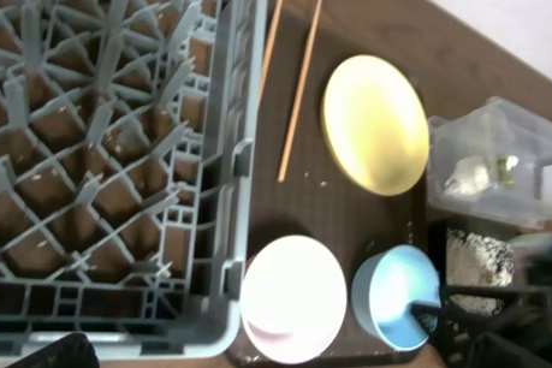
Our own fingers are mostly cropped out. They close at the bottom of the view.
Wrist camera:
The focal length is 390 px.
Query: Work out how much the end effector should move sideways and vertically to point at the grey dish rack at (x=75, y=102).
Result: Left by 17.1cm, up by 1.4cm
Query: I'm aiming for the light blue bowl at (x=396, y=282): left or right from here?
Result: Right
Query: Along the gripper's axis, how far is the grey dish rack at (x=75, y=102) ahead of the jaws?
Result: 26.7cm
